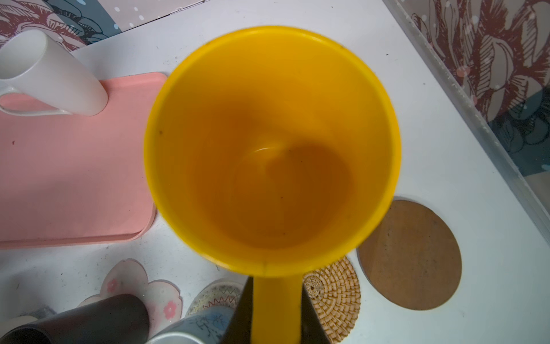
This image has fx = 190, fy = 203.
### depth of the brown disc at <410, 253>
8.7 inches.

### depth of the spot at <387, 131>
2.5 inches.

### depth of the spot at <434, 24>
13.4 inches.

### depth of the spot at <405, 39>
12.5 inches.

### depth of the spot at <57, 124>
13.8 inches.

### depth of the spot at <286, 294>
2.4 inches.

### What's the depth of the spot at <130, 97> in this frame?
13.7 inches.

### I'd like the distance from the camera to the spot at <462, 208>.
9.4 inches.

